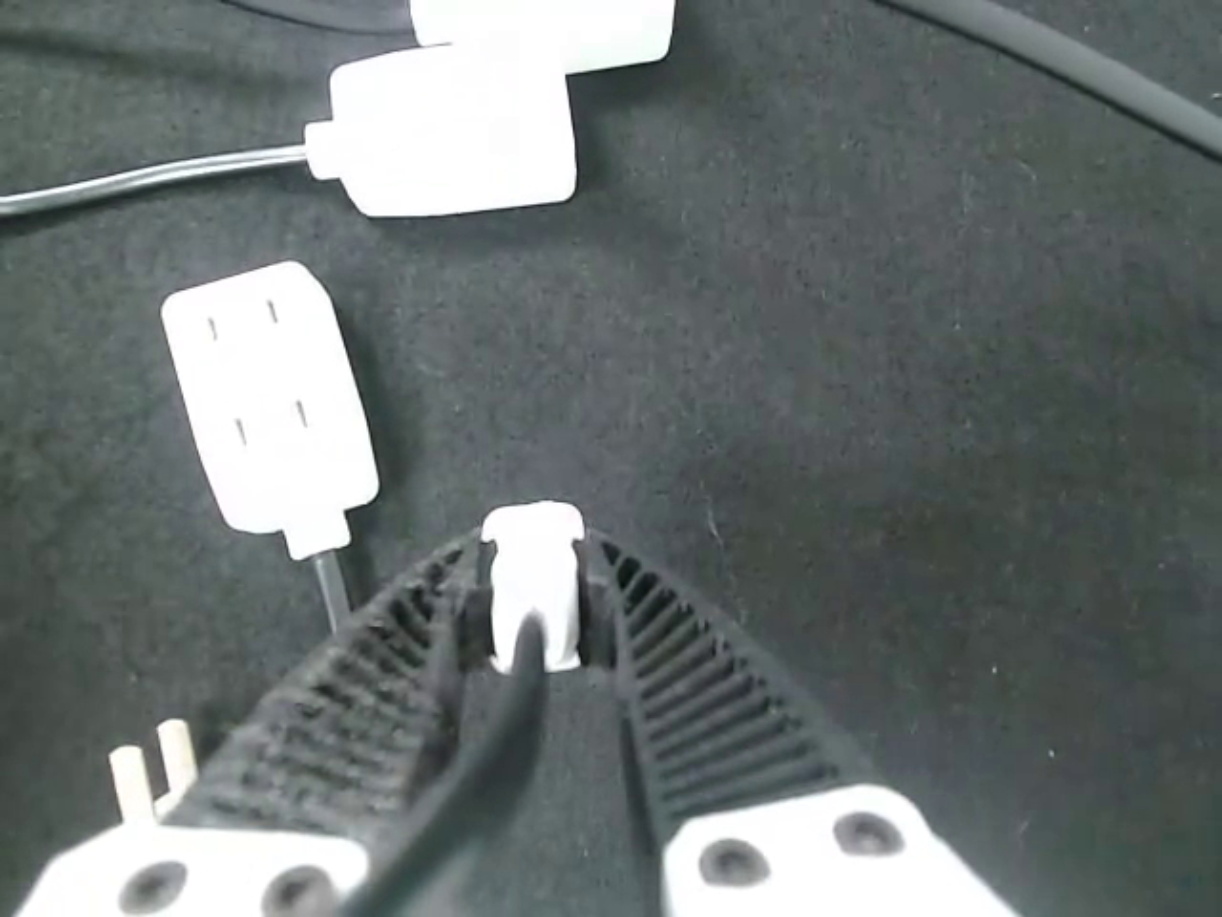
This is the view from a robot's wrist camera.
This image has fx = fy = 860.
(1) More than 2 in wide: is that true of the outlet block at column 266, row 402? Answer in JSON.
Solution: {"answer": false}
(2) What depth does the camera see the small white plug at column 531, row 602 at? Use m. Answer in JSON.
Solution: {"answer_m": 0.122}
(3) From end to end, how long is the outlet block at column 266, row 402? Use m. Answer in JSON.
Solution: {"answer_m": 0.056}
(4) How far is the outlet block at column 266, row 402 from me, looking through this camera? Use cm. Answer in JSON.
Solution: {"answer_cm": 16.5}
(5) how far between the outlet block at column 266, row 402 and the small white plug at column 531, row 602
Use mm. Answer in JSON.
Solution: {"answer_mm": 75}
